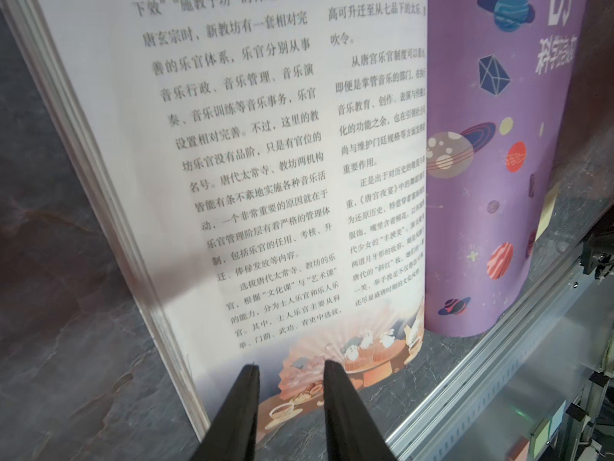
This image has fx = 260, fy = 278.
farther from viewpoint point (x=439, y=288) vs point (x=367, y=208): Point (x=439, y=288)
camera depth of point (x=93, y=383): 0.112 m
point (x=51, y=19) distance from viewpoint: 0.078 m
point (x=98, y=415) z distance from camera: 0.117 m
3D dist point (x=174, y=241) to point (x=98, y=415): 0.087 m
point (x=174, y=241) range from camera: 0.113 m
camera depth of point (x=236, y=81): 0.098 m
spatial distance point (x=93, y=383) to point (x=367, y=208): 0.152 m
